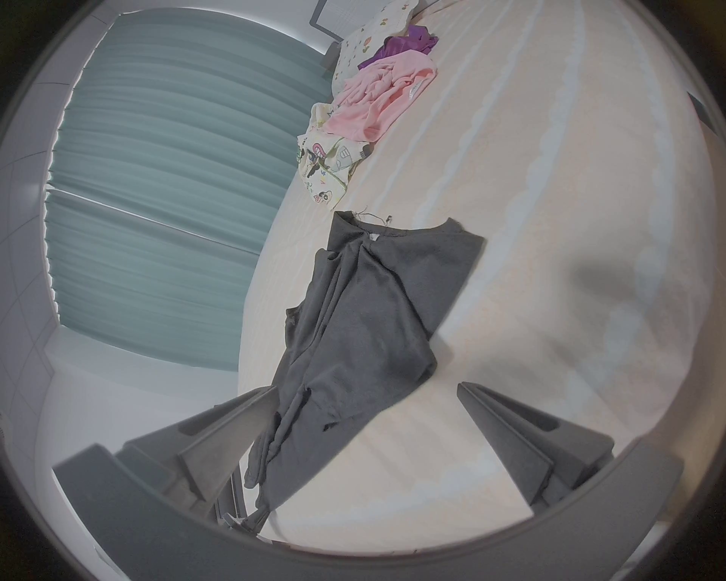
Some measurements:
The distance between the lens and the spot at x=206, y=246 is 136.3 cm.
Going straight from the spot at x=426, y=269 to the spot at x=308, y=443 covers 22.5 cm.
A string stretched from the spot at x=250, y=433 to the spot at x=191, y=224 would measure 183.9 cm.
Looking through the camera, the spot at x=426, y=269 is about 13.0 cm away.
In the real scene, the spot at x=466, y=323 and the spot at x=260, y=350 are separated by 56.8 cm, point to point.
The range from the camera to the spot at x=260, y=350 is 51.9 cm.
